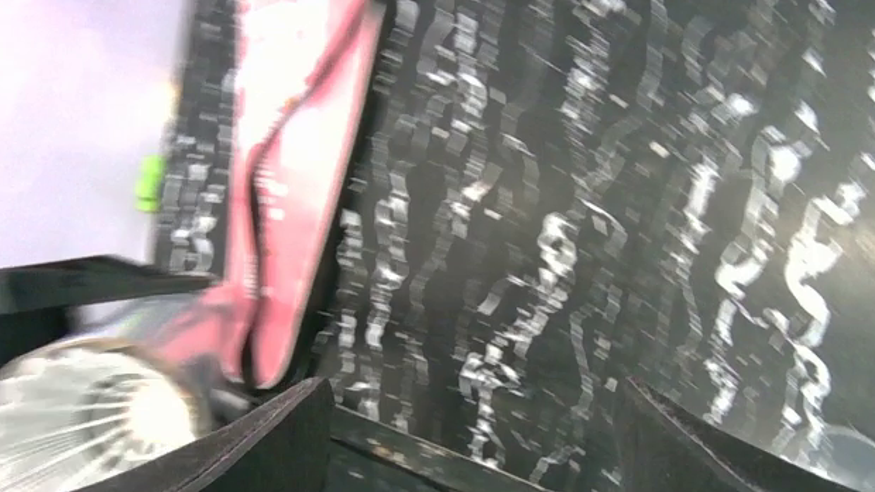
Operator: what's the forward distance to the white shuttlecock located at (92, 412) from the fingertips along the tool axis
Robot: approximately 0.022 meters
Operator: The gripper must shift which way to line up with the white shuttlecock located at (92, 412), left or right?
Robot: left
